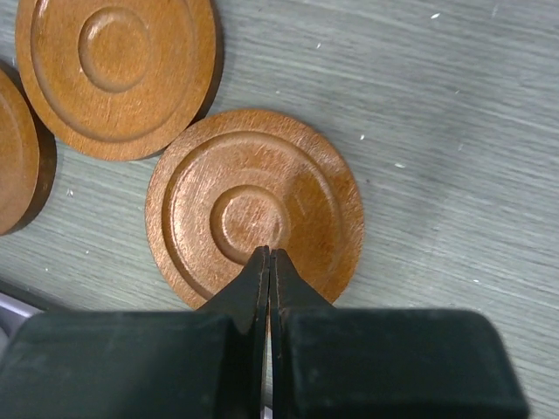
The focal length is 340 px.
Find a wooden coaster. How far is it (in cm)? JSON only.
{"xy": [249, 179], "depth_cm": 16.3}
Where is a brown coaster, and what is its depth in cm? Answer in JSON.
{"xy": [28, 147], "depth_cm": 18.4}
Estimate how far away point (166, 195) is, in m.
0.172
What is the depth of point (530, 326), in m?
0.157
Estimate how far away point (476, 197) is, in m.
0.153
